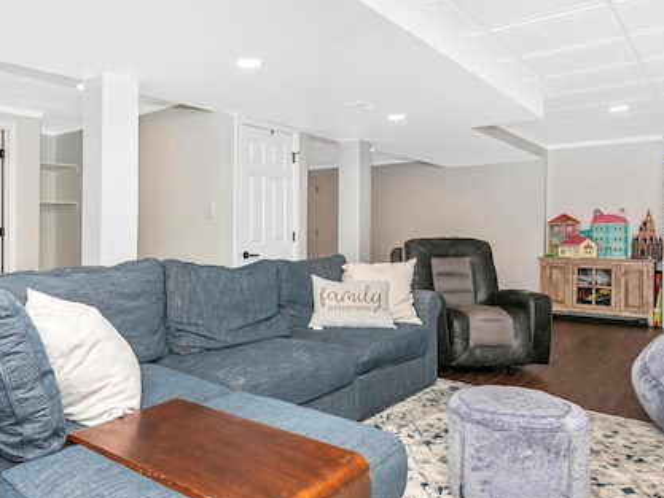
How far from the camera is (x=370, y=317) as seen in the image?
3610 millimetres

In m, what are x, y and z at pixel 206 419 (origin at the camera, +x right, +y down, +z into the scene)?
(-0.41, 0.55, 1.69)

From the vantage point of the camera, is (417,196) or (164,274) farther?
(417,196)

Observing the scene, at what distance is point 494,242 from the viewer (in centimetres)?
827

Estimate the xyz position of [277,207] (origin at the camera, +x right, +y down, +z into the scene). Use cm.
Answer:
(-55, -41, 527)

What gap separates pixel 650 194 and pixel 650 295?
1.28 metres

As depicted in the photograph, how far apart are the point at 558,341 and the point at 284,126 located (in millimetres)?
3627

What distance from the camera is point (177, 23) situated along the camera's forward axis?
2530mm

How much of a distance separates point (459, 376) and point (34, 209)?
4.16m

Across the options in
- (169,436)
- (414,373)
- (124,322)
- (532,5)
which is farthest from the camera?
(414,373)

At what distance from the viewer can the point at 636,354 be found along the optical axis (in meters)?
5.37

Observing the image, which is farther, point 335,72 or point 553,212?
point 553,212

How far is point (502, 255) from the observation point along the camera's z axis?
26.9 ft

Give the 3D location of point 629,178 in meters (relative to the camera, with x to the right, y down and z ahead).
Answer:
(3.79, -0.91, 7.43)

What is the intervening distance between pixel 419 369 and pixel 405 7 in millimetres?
2290

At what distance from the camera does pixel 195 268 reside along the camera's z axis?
2908mm

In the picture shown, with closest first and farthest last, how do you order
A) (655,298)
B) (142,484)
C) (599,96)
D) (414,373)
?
(142,484) < (414,373) < (599,96) < (655,298)

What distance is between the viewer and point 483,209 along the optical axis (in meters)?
8.31

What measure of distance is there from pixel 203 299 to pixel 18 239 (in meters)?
3.01

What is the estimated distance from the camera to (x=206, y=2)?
7.54ft

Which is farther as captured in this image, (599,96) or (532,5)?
(599,96)

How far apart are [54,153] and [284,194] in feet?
9.77

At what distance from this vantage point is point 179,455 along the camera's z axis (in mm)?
1417
